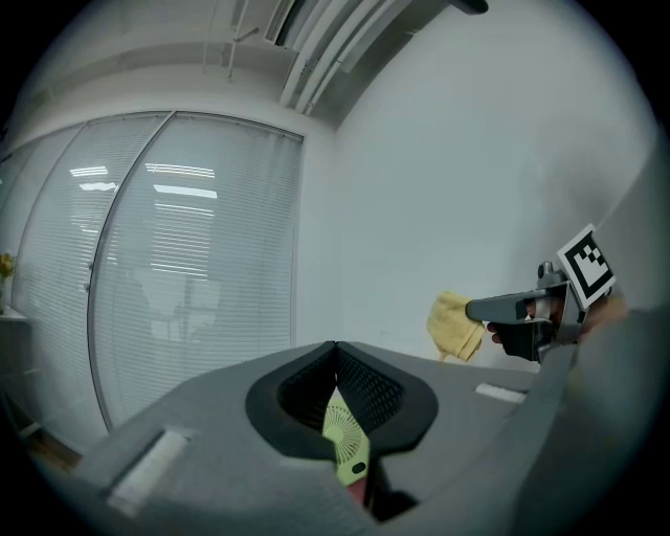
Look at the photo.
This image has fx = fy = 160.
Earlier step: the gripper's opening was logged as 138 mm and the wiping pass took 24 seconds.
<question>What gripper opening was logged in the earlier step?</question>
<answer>The logged gripper opening was 138 mm.</answer>
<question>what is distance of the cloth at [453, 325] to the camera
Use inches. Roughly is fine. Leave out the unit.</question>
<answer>7</answer>
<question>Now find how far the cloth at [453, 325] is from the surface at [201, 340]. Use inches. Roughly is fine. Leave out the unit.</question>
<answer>33</answer>
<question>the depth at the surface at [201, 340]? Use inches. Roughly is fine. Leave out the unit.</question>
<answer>20</answer>
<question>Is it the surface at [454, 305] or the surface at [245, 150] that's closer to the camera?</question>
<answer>surface at [454, 305]</answer>
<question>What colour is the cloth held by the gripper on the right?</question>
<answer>The cloth is yellow.</answer>
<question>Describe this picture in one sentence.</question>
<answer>A fisheye view from a gripper shows its dark jaws around a light green item with a fan-like pattern, while a second hand-held gripper with a square black-and-white marker holds a cloth in a white room with a glass partition and blinds.</answer>
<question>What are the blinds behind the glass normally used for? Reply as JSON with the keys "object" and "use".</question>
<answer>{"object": "blinds", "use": "blocking light and giving privacy"}</answer>
